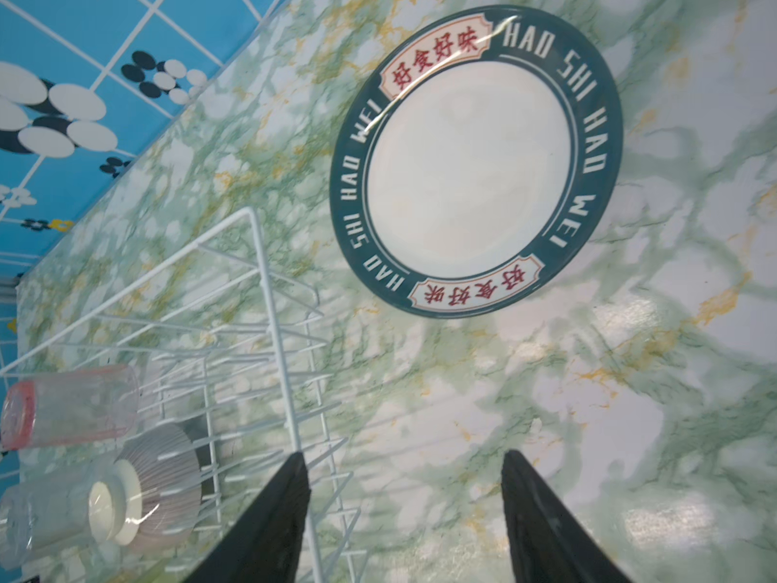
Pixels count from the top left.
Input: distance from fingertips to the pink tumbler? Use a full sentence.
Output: Measured from the fingertips, the pink tumbler is 0.436 m away.
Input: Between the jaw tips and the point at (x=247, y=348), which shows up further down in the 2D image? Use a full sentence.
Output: In the 2D image, the jaw tips appear further down.
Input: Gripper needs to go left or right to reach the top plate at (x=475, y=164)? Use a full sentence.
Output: The side of the gripper that the top plate is on is the right.
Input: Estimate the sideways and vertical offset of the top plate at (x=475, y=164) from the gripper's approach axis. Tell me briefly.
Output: Go 0.057 m to the right and 0.052 m up.
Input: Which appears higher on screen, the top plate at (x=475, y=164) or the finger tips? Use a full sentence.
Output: The top plate at (x=475, y=164) is higher in the photo.
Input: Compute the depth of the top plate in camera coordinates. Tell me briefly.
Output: The scene depth at the top plate is 0.244 m.
